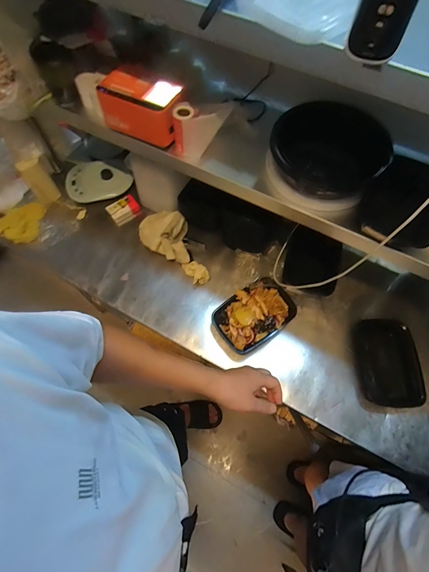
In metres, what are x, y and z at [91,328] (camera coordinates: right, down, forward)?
(-0.160, 0.055, 0.388)

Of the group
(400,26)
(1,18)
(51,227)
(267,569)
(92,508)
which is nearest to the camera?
(92,508)

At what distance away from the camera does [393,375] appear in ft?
2.473

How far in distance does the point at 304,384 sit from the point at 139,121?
73.3 cm

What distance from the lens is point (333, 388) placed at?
75.5 centimetres

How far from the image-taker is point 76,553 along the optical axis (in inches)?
8.41

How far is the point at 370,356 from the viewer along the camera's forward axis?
31.06 inches

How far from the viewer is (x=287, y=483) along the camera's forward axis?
51.49 inches

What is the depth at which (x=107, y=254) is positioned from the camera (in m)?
0.918

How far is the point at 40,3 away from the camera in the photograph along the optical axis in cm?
72.5

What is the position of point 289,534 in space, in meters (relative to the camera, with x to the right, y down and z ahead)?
(0.307, 1.017, 1.221)

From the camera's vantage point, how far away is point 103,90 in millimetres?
644

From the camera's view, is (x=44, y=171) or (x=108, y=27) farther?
(x=44, y=171)

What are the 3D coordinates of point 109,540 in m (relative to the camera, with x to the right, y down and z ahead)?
(-0.090, 0.217, 0.255)

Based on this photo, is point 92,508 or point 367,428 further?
point 367,428

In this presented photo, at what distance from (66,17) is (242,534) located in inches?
71.51

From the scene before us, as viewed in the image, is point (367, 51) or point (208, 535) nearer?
point (367, 51)

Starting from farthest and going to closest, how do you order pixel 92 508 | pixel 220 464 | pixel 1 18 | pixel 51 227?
pixel 220 464 → pixel 51 227 → pixel 1 18 → pixel 92 508

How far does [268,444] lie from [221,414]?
25.2cm

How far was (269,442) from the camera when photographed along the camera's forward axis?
54.71 inches

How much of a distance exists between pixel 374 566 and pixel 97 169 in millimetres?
1218

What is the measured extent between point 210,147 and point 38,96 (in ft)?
1.595

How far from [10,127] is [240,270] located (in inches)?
28.73
